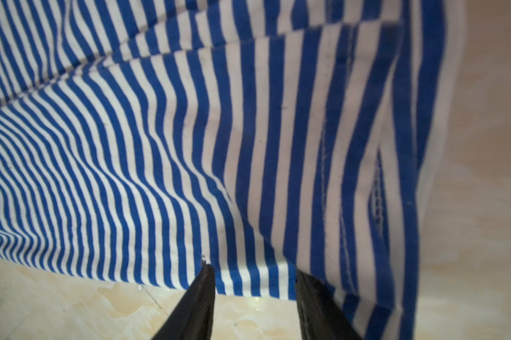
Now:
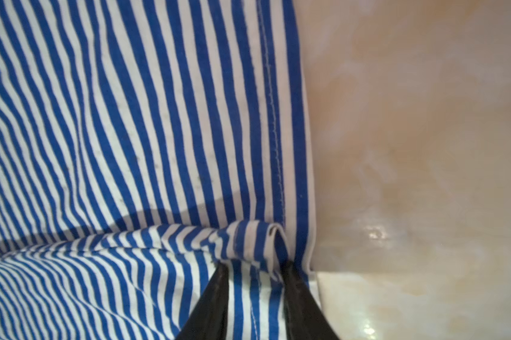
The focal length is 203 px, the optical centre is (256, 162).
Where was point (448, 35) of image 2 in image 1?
out of view
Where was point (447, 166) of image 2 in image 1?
out of view
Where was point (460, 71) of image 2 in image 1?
out of view
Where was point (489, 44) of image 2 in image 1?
out of view
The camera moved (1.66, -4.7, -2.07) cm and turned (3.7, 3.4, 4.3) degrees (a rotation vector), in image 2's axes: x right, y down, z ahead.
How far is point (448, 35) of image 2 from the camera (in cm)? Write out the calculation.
Same point in image 1: out of view, so can't triangulate
Depth by eye ≈ 6.4 cm
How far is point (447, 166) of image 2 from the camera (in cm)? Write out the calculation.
Same point in image 1: out of view, so can't triangulate
Depth by eye ≈ 7.4 cm
